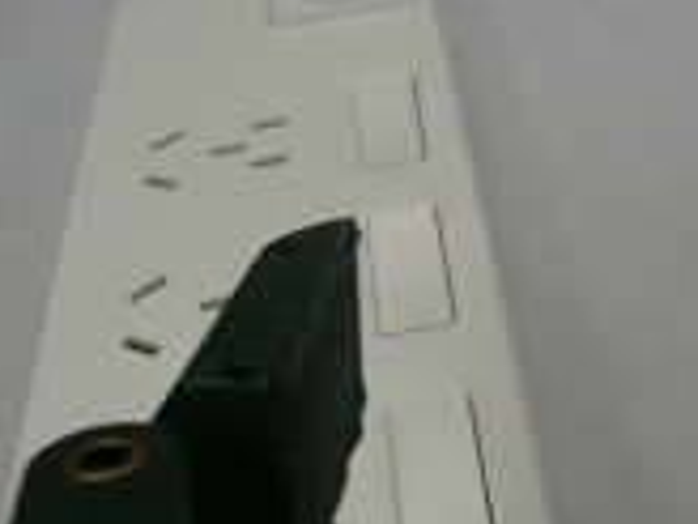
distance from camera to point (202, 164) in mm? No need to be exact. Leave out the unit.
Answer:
205
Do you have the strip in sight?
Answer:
Yes.
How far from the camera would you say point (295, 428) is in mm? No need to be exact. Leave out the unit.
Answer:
76
